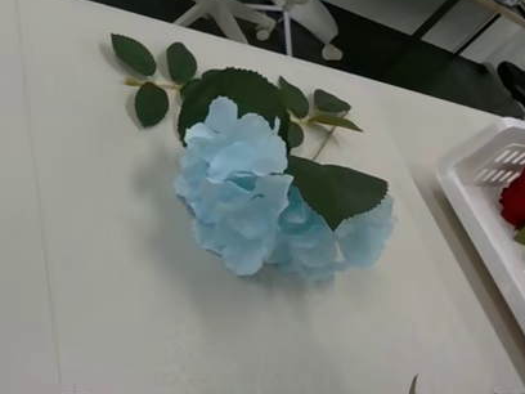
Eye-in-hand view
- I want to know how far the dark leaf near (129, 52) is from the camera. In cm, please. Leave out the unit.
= 42.1
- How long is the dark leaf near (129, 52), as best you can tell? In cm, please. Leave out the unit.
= 4.5
